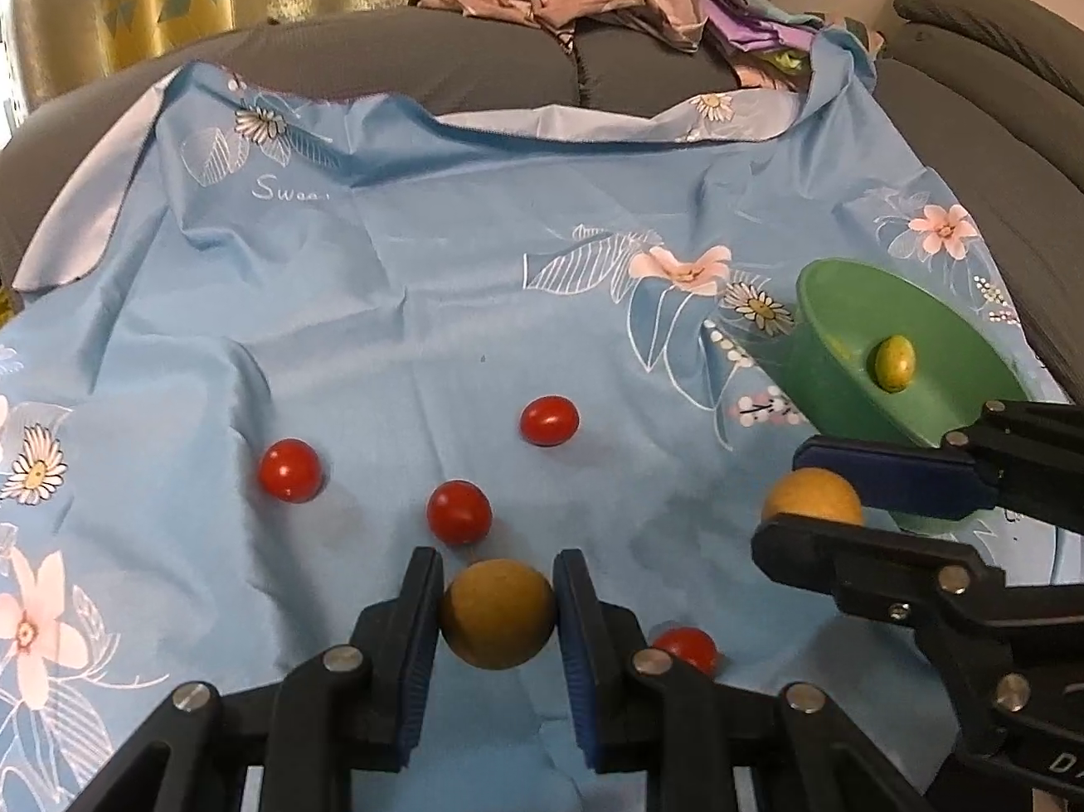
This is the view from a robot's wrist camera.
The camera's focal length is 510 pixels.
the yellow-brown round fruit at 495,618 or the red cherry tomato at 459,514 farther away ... red cherry tomato
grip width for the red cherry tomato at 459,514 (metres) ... 0.028
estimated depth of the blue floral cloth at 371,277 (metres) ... 0.318
